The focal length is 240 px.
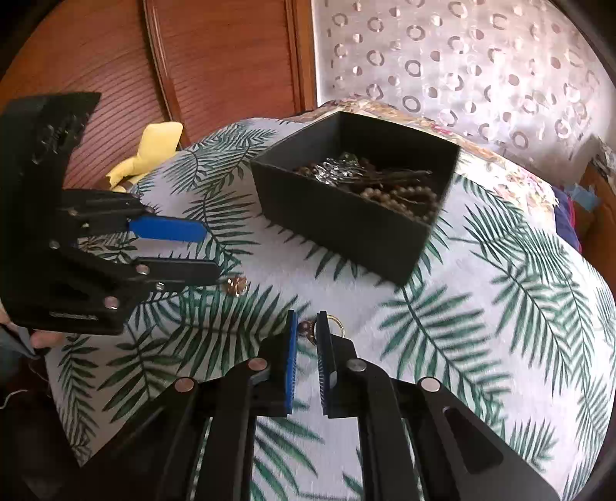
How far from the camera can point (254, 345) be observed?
0.133 meters

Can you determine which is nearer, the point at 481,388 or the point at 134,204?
the point at 481,388

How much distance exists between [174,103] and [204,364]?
884mm

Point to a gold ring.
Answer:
(333,322)

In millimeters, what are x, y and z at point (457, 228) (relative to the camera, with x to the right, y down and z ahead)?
(130, -27, 174)

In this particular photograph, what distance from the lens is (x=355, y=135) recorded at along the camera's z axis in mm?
213

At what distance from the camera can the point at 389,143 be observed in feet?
0.644

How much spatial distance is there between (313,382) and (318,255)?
0.088 meters

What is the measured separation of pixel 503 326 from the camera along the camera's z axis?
0.118 metres

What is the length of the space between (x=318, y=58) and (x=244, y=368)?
240.4 centimetres

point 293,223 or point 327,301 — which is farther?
point 293,223

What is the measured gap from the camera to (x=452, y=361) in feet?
0.370

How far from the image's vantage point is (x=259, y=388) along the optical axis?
0.231 ft

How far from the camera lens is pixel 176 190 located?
247 mm

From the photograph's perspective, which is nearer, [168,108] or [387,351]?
[387,351]

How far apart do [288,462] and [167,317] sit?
125 mm

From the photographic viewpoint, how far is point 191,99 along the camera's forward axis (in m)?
0.660

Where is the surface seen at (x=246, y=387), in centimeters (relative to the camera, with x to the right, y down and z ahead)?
(-1.9, 4.0, 6.6)

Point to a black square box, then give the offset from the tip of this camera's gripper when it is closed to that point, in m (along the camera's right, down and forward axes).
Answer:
(349, 227), offset (0.024, -0.056, 0.010)
